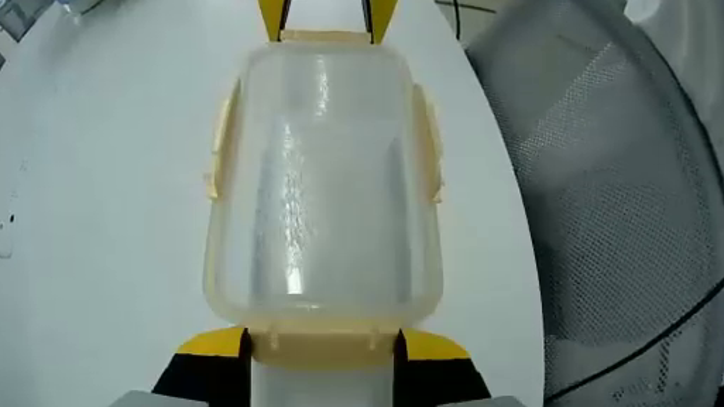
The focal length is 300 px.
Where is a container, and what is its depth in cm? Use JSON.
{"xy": [325, 184], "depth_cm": 19.2}
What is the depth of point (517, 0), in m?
0.22
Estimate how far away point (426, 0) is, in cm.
36.4
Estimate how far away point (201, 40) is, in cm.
32.7
